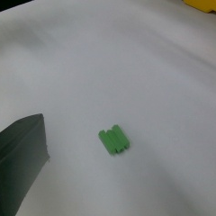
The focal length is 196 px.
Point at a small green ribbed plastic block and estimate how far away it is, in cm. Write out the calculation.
Pixel: (114, 138)
Edges: (105, 145), (124, 133)
Apparent size = √((124 - 105)² + (145 - 133)²) = 22 px
Physical size ≈ 2.1 cm
Distance from the camera = focal length · physical size / apparent size = 196 · 2.1 / 22 = 18.7 cm
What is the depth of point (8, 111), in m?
0.23
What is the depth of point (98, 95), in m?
0.23
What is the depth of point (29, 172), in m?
0.08
